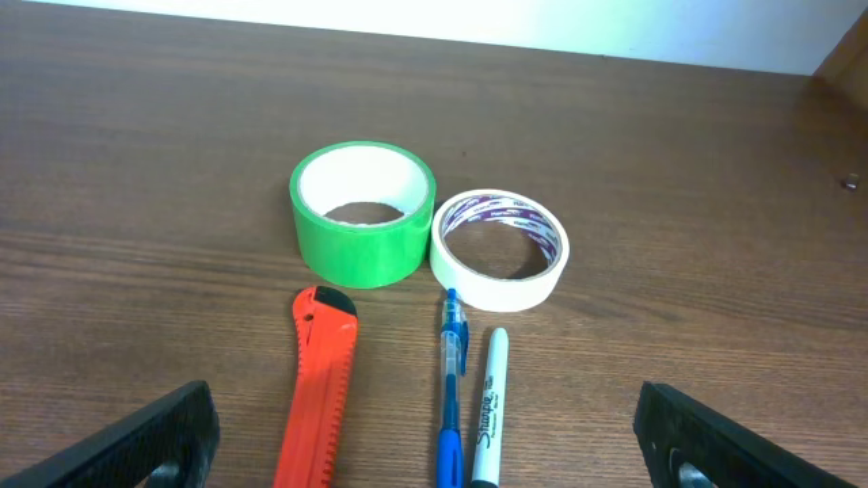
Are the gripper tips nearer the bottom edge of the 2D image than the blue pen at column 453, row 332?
Yes.
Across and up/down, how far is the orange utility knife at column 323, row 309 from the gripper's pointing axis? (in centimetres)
6.1 centimetres to the left, then 6.6 centimetres down.
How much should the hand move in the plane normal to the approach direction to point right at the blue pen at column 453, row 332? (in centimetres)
1.3 centimetres to the right, then 8.2 centimetres down.
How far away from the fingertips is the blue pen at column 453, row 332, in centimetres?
16.1 centimetres.
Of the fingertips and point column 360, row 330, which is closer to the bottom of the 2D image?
The fingertips.
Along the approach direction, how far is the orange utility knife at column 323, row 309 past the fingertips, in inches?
5.4 inches.
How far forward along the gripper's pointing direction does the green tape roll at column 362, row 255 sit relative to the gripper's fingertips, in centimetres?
15.8 centimetres.
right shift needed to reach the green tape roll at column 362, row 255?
No.
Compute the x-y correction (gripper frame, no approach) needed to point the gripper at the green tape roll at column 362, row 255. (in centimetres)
4.0 centimetres to the left, then 4.2 centimetres down.
